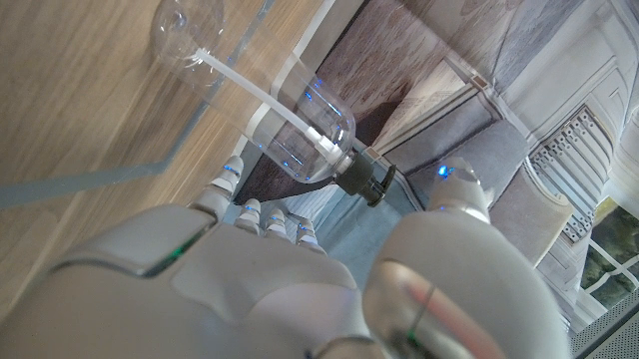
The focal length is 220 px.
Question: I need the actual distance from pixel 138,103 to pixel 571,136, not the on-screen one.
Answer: Close to 57.0 cm.

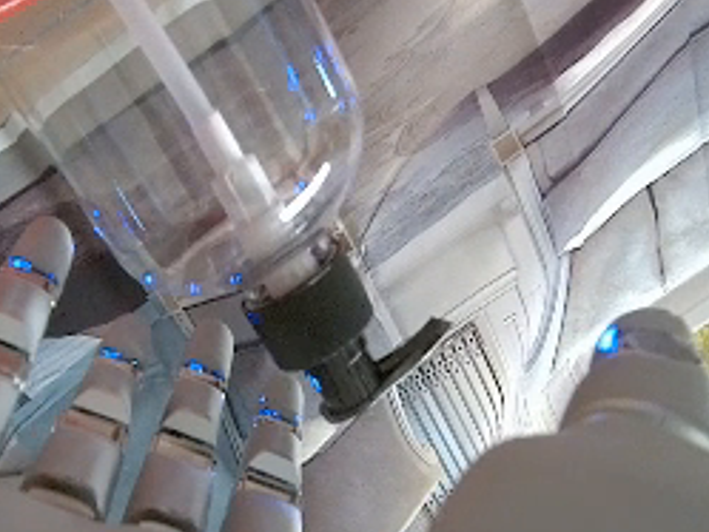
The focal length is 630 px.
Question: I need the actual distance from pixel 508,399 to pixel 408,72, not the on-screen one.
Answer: Close to 34.4 cm.

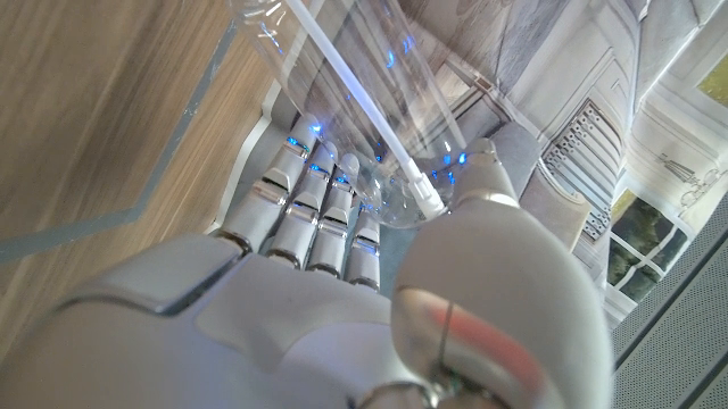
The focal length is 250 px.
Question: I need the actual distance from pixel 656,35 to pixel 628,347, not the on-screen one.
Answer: Close to 118.4 cm.

